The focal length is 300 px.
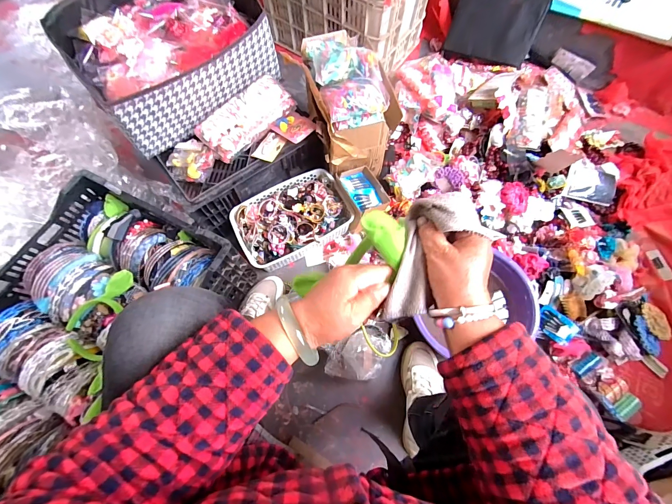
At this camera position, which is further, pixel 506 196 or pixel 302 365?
pixel 506 196

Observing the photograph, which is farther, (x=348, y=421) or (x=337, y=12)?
(x=337, y=12)

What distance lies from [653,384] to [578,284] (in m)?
0.301

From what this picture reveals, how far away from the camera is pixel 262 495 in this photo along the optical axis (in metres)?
0.221

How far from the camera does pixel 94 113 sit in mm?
891

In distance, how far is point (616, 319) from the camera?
723 mm

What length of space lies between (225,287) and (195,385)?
46.0cm

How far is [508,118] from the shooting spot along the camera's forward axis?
951 millimetres

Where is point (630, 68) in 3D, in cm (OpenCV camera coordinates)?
(99.5, -61.8, 102.1)

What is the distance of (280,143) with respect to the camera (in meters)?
0.762

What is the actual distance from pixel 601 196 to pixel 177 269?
120.3 centimetres

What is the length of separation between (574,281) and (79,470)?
96.4 centimetres

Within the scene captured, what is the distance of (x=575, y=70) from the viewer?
1.085 meters

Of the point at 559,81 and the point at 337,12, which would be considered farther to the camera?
the point at 559,81

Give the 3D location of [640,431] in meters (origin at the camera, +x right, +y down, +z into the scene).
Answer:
(0.673, 0.398, 0.669)

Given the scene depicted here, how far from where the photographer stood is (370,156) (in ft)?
2.556

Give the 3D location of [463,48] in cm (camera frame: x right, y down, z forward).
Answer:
(46.7, -74.8, 111.0)

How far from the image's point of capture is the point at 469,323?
0.271 meters

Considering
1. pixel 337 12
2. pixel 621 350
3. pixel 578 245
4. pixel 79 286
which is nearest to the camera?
pixel 79 286

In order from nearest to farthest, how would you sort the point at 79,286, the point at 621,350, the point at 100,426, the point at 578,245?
the point at 100,426, the point at 79,286, the point at 621,350, the point at 578,245

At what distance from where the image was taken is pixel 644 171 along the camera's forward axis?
3.102 feet

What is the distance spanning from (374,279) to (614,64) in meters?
1.351

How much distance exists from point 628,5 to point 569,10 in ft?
0.709
